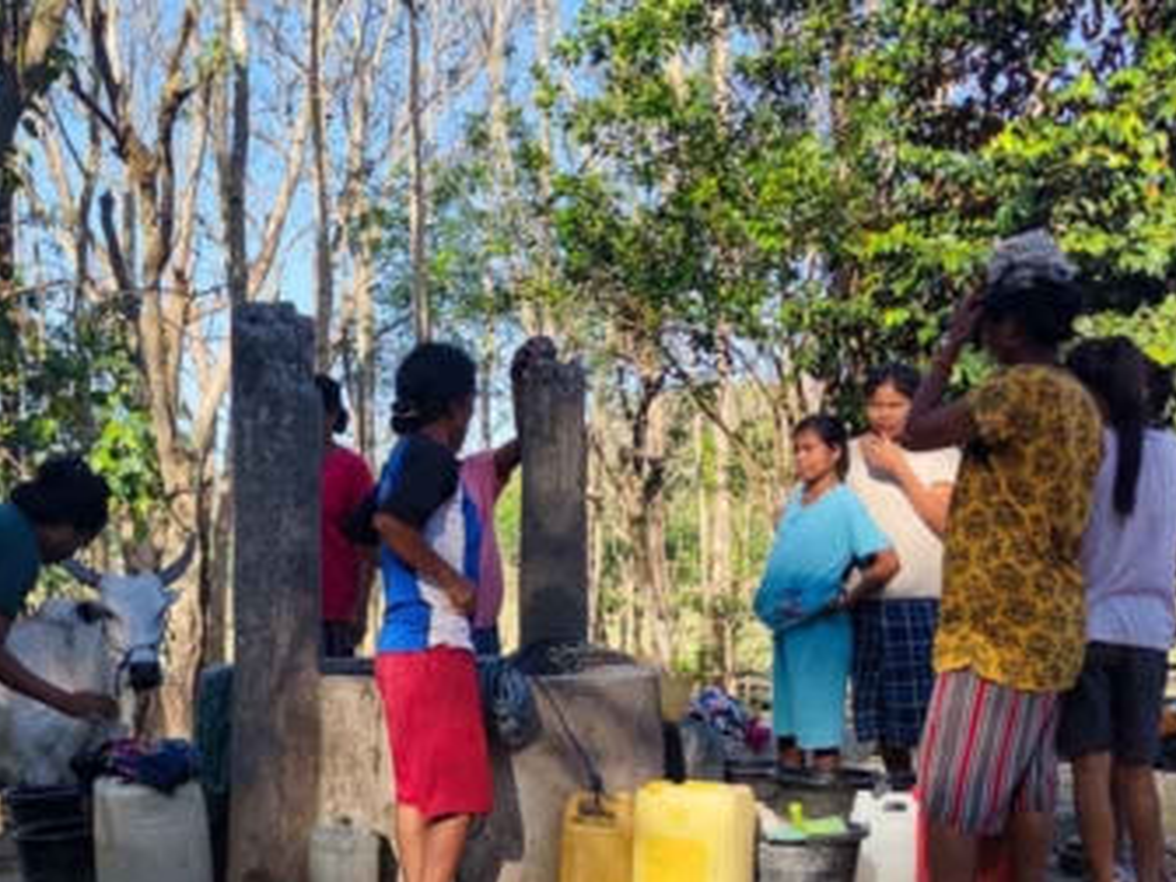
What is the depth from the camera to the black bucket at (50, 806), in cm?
532.0
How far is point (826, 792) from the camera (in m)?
5.43
